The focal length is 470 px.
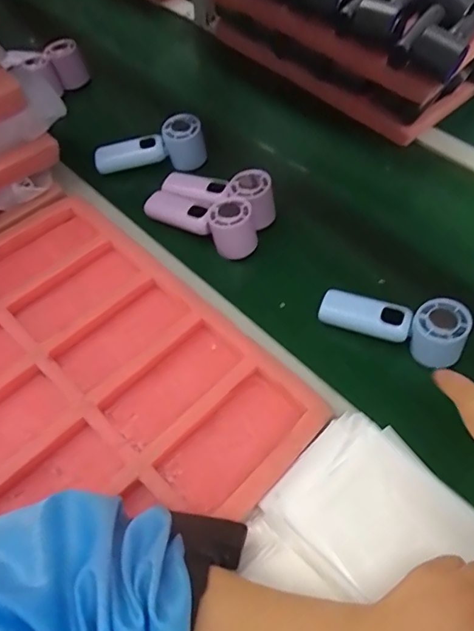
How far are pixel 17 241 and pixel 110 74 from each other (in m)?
0.727

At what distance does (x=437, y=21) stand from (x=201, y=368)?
0.574 metres

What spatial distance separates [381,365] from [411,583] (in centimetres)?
25.3

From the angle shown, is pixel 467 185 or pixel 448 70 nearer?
pixel 448 70

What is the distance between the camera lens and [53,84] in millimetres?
784

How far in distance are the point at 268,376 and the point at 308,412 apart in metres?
0.054

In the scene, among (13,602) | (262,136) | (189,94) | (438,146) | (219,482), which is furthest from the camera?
(262,136)

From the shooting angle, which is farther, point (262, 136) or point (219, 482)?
point (262, 136)

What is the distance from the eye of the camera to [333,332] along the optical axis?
0.543 meters

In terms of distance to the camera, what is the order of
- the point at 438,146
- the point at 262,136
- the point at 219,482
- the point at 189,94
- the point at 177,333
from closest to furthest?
the point at 219,482, the point at 177,333, the point at 438,146, the point at 189,94, the point at 262,136

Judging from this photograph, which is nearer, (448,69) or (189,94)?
(448,69)

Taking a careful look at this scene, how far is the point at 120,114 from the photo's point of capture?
3.805 ft

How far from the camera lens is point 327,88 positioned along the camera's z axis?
0.757 m

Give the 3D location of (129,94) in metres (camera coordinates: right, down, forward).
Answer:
(-0.257, -0.530, 1.139)

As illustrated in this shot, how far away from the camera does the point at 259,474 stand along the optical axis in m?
0.419

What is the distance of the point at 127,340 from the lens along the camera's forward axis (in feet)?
1.701

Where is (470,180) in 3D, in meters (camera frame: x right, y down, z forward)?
(0.361, -0.208, 0.718)

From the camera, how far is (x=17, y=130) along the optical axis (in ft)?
1.837

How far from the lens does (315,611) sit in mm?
317

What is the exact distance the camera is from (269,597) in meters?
0.323

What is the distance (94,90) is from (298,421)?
1.050 meters

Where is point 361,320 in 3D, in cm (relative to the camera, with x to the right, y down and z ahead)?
(13.7, 0.6, 51.0)

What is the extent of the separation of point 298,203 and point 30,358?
0.644m
